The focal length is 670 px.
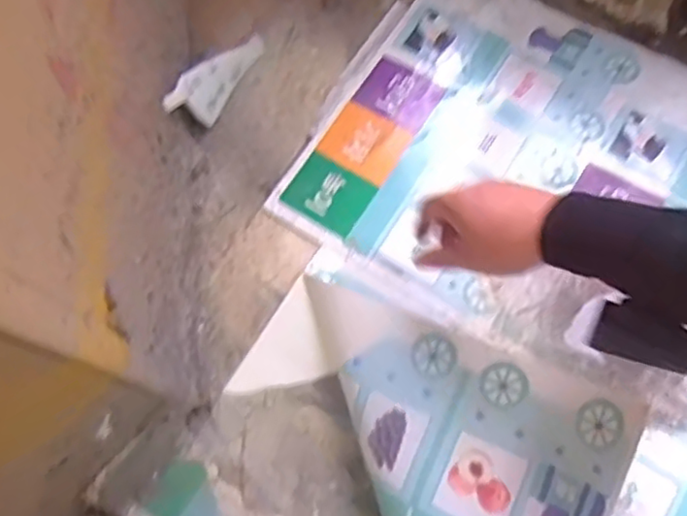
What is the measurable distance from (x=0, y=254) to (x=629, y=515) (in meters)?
0.53

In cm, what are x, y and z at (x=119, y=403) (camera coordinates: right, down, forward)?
(-17.7, 11.6, 52.9)

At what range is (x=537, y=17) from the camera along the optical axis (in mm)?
726

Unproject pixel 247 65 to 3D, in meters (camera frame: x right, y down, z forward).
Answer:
(-0.106, -0.214, 0.742)

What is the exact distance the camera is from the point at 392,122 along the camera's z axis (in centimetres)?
70.4

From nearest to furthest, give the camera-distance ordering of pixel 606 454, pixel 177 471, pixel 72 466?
pixel 606 454, pixel 72 466, pixel 177 471

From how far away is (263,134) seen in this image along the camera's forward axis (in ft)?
2.36

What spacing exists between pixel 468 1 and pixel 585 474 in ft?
1.66

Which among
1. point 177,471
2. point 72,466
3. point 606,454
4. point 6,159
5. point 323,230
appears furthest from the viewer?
point 323,230

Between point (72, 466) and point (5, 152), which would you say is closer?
point (5, 152)

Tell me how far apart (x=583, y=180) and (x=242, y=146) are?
35.7 cm

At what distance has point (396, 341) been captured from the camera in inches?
22.81

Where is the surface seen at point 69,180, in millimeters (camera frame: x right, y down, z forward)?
(-188, -53, 457)

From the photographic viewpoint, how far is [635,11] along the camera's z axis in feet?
2.33

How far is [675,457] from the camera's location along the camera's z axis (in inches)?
22.97

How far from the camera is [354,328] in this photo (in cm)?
60.5

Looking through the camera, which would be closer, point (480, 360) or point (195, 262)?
point (480, 360)

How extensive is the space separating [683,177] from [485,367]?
297 millimetres

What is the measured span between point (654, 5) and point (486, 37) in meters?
0.18

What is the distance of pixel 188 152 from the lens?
0.69m

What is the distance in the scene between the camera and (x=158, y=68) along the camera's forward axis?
0.67 meters

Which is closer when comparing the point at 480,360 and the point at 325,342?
the point at 480,360

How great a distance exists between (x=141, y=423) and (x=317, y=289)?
19.8cm
